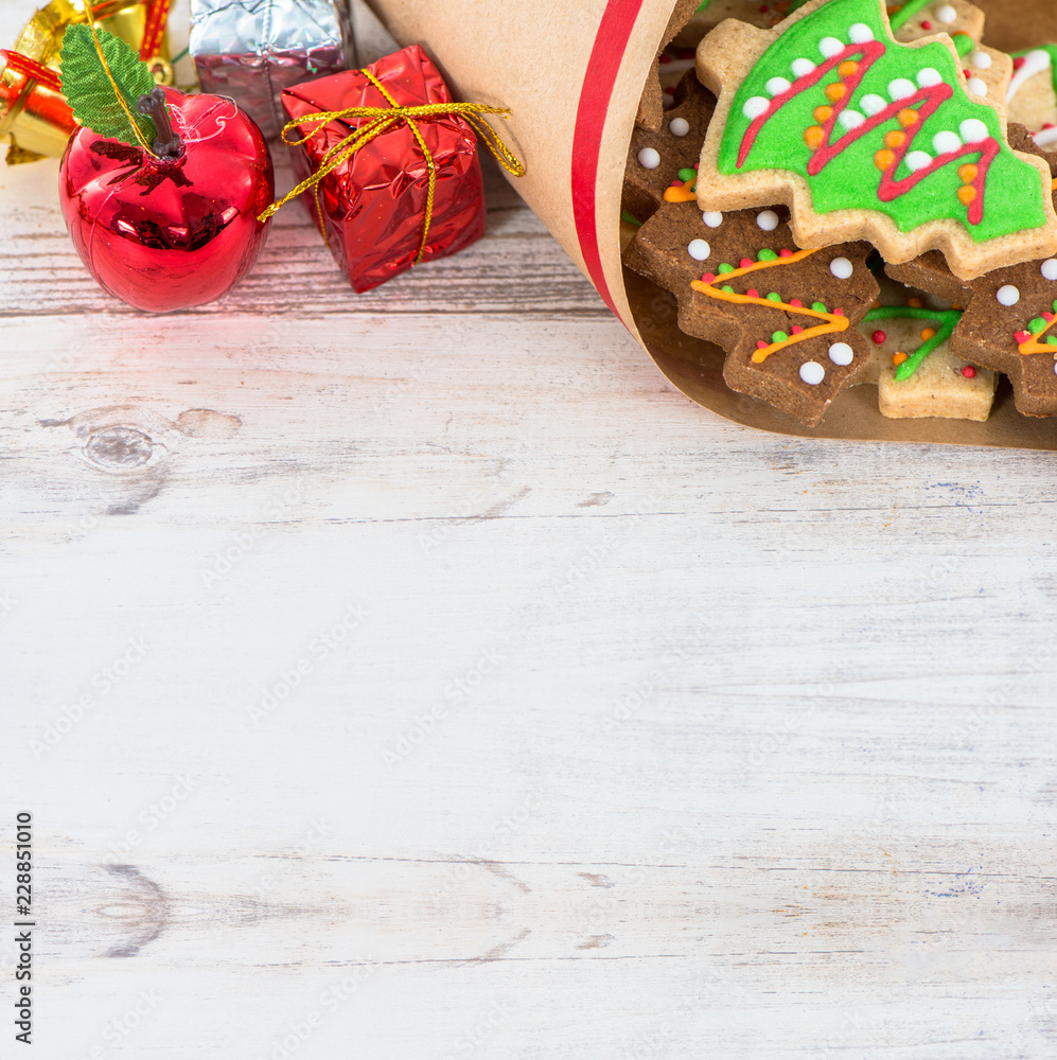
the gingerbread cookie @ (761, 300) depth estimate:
11 in
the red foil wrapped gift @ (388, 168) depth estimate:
11 in
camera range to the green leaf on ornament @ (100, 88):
10 in
